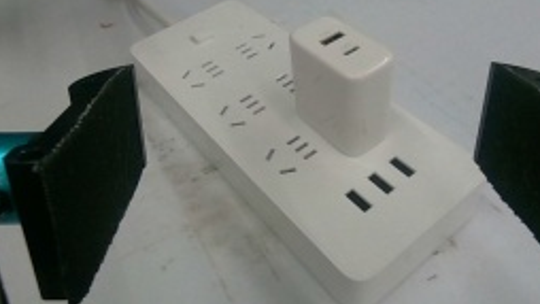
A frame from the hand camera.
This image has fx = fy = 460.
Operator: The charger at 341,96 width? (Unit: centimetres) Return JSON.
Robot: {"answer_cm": 4.5}
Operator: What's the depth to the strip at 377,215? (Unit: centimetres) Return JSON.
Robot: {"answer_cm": 19.5}
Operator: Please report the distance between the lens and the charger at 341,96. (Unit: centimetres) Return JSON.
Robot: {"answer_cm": 20.0}
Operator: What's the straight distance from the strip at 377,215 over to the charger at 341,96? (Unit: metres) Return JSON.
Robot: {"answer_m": 0.053}
